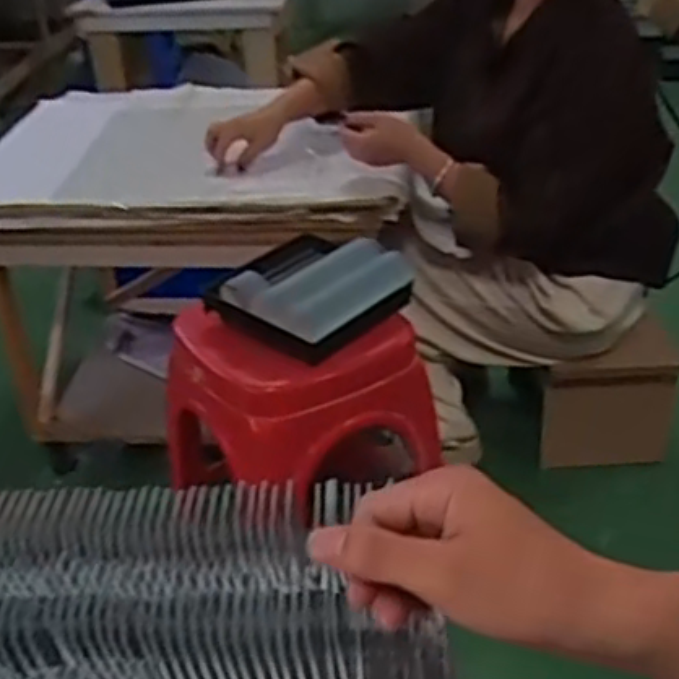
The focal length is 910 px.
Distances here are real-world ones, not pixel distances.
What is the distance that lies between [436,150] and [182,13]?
53.94 inches

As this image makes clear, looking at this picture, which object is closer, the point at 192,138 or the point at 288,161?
the point at 288,161

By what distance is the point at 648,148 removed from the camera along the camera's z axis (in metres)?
1.414

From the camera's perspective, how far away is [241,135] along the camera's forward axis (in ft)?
4.646

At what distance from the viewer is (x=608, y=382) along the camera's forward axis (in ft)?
5.192

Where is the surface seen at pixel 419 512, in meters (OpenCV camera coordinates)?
(0.035, 0.076, 0.390)

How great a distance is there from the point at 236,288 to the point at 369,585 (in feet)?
2.525

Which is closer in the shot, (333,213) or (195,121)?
(333,213)

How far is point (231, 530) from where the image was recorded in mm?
724

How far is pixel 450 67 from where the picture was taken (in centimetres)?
125.8

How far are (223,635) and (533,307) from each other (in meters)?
0.907

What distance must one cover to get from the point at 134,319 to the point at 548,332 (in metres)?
0.856

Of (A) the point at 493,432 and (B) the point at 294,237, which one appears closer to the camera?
(B) the point at 294,237

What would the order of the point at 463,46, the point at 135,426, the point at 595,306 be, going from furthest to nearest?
the point at 135,426 > the point at 595,306 > the point at 463,46

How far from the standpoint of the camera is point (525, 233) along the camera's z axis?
4.476 ft

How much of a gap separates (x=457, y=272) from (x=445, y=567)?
1083 millimetres

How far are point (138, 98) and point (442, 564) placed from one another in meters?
1.487

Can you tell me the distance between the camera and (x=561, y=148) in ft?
4.590

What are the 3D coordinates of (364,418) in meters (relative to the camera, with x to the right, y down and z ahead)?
(0.032, 0.102, 1.148)

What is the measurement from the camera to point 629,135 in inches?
54.08

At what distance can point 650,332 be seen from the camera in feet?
5.021

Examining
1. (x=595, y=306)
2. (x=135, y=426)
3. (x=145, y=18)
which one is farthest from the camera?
(x=145, y=18)

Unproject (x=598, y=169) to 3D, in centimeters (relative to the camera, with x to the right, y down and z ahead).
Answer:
(40.0, -25.7, 144.0)
